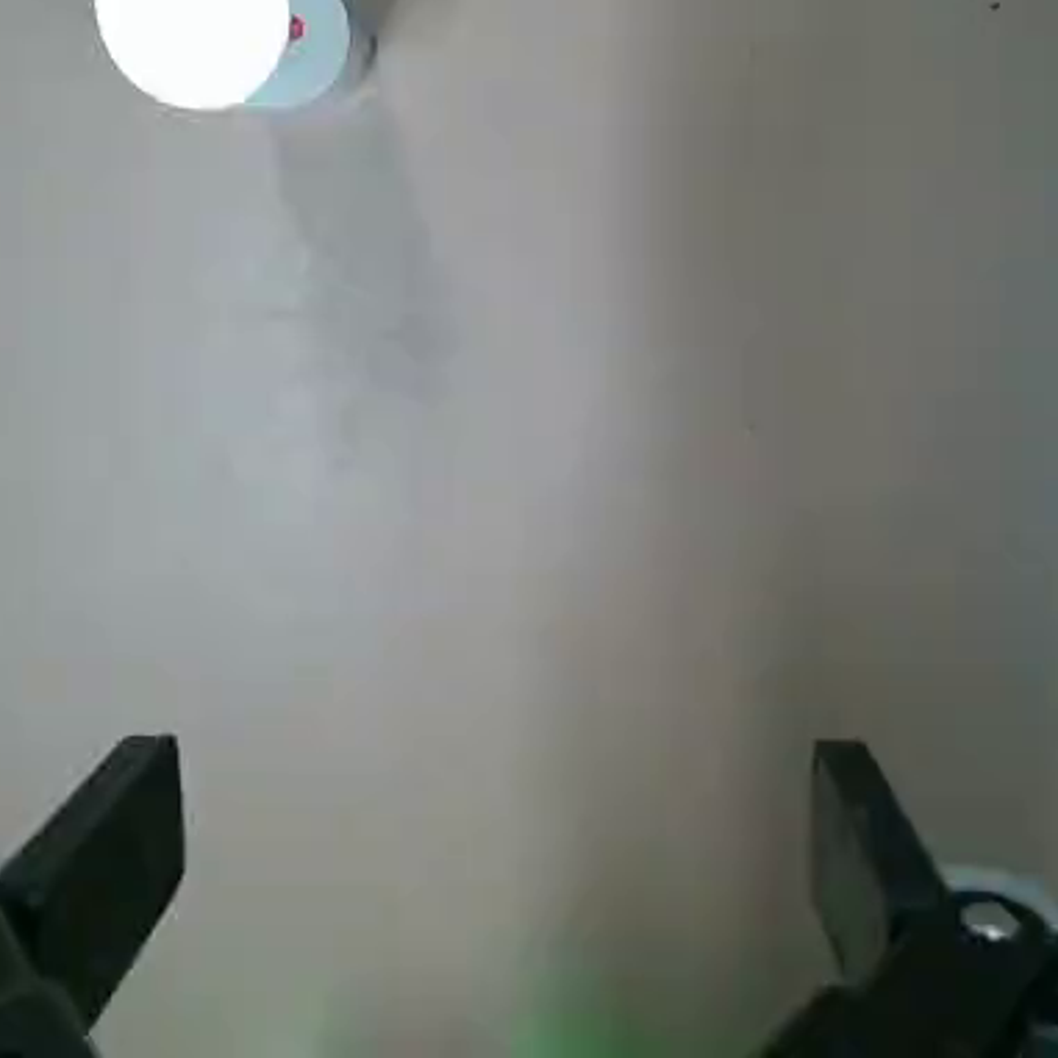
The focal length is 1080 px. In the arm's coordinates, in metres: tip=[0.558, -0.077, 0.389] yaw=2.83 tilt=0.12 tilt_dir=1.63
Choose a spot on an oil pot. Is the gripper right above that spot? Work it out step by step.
Oil pot: pixel (198, 9)
Where the gripper would land: (520, 320)
Gap right in the image ≈ -0.095 m
Gap up in the image ≈ 0.126 m
Image right, in the arm's axes = (cos(yaw), sin(yaw)) = (cos(2.83), sin(2.83)) = (-0.952, 0.307)
Image up, in the arm's axes = (-sin(yaw), cos(yaw)) = (-0.307, -0.952)
Move = gap right · image right + gap up · image up = -0.095 · (-0.952, 0.307) + 0.126 · (-0.307, -0.952) = (0.052, -0.149) m
Goal = tip + move = (0.558, -0.077) + (0.052, -0.149) = (0.610, -0.226) m
Length of the move = √(0.052² + (-0.149)²) = 0.158 m
Lined up (within 0.02 m)? 0.158 ≥ 0.02, so no
